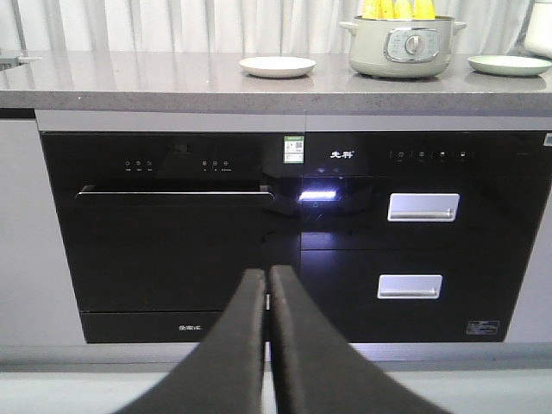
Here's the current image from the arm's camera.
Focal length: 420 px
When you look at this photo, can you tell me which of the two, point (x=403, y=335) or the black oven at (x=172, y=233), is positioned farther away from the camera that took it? point (x=403, y=335)
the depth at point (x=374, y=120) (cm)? 93.5 centimetres
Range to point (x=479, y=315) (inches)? 46.3 inches
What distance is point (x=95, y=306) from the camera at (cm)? 113.5 centimetres
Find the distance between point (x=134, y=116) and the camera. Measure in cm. 92.6 centimetres
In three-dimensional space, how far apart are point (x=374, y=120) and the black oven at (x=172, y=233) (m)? 0.544 metres
